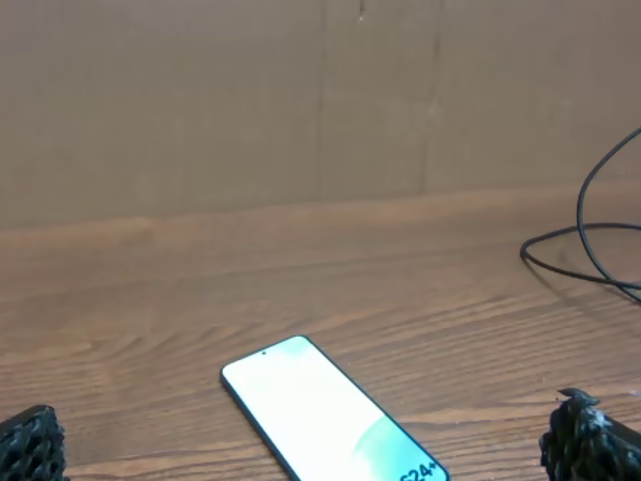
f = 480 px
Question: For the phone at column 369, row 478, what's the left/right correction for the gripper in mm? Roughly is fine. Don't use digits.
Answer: Right forty-four millimetres.

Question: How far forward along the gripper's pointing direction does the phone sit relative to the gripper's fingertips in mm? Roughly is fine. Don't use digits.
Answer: One hundred thirteen millimetres.

